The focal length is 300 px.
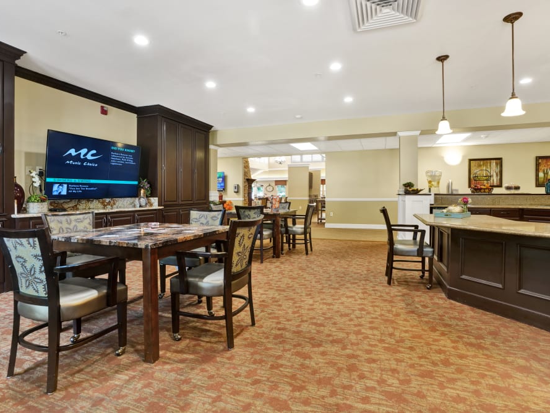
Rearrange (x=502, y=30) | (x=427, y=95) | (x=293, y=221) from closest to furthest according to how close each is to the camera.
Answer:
(x=502, y=30)
(x=427, y=95)
(x=293, y=221)

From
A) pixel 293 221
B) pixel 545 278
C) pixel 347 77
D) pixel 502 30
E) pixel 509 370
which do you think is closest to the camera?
pixel 509 370

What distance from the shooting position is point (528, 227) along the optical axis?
2.72 meters

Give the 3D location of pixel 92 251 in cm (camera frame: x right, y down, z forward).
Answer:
(-131, 32, 209)

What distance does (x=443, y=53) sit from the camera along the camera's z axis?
11.9 ft

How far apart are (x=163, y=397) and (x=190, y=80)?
4.11 m

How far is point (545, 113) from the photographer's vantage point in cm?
558

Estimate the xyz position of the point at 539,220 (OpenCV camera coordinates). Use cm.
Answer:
(473, 25, 548)

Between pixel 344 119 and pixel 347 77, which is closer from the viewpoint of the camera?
pixel 347 77

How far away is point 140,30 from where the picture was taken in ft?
9.97

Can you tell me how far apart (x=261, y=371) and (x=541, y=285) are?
2431mm

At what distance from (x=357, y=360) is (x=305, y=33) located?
10.2 ft

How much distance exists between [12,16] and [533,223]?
5.53 metres

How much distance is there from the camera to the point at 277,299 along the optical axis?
3.17 meters

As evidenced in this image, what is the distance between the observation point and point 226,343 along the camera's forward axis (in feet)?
7.18

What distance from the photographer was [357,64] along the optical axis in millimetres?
3922

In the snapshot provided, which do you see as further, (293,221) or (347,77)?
(293,221)

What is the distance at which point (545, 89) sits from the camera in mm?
4916

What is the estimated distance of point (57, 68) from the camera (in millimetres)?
3901

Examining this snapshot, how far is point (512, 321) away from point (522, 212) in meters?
3.94

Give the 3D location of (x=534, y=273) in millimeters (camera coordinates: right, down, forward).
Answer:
(2196, 566, 2587)

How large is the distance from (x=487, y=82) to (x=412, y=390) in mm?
4721

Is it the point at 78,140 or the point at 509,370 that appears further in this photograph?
the point at 78,140
